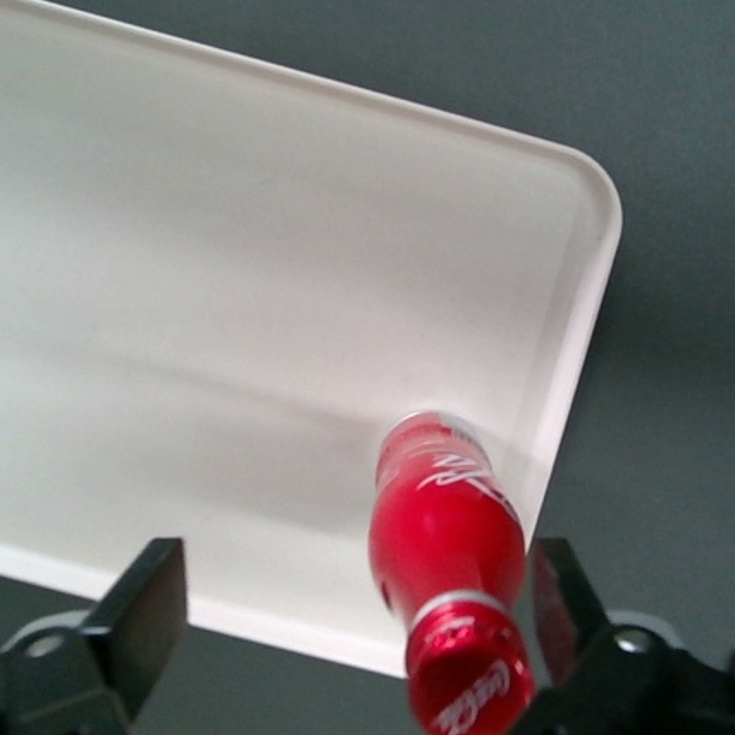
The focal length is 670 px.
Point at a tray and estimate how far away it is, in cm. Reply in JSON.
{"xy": [154, 274], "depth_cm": 31.1}
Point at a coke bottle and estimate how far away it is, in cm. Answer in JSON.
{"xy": [448, 563], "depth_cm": 18.6}
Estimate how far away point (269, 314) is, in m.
0.313
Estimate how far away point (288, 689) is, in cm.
32.5
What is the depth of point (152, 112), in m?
0.306
